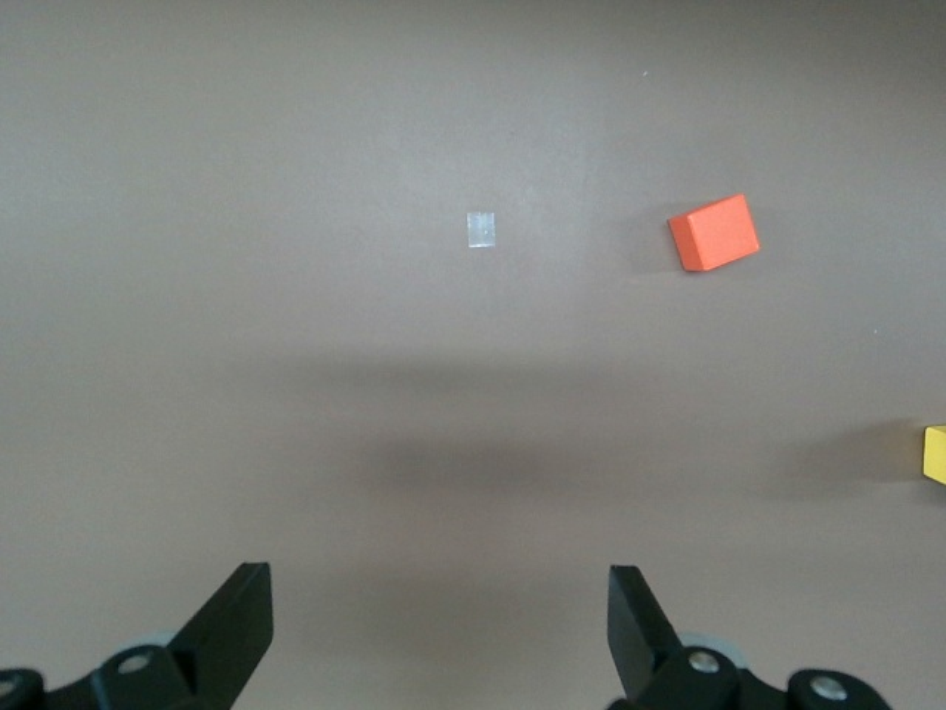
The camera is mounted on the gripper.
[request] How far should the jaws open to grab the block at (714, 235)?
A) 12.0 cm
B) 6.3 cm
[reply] B
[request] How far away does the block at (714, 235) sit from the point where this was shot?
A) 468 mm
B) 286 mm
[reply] A
